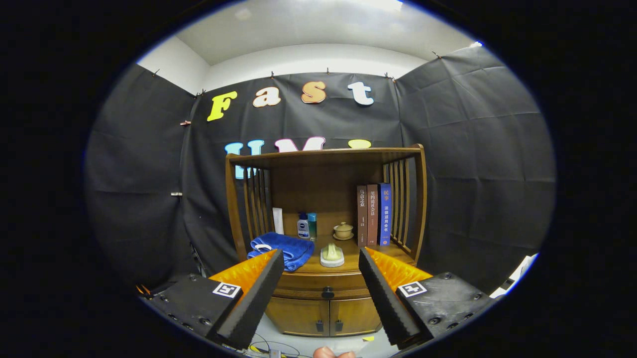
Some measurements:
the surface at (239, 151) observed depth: 108.0cm.
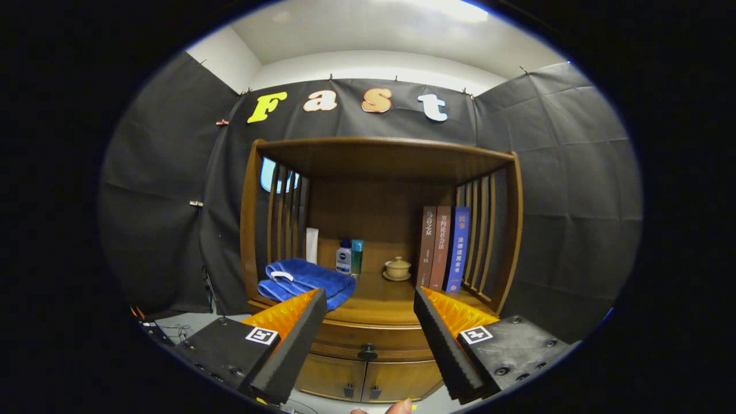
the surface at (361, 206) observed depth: 65.3cm.
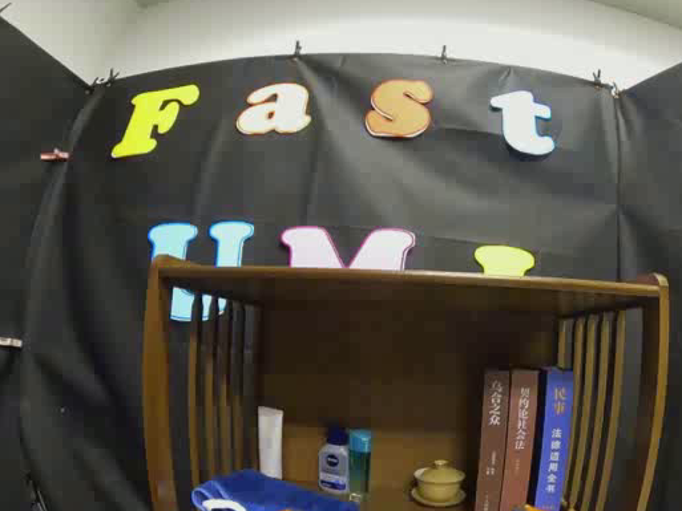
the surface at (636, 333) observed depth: 85.7cm.
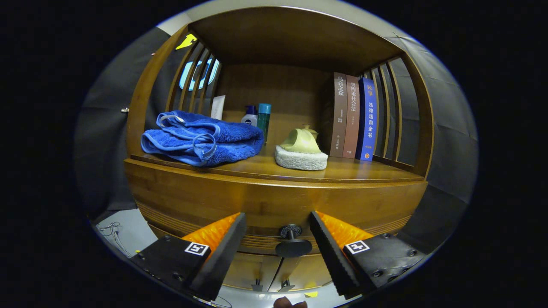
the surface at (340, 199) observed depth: 13.5cm.
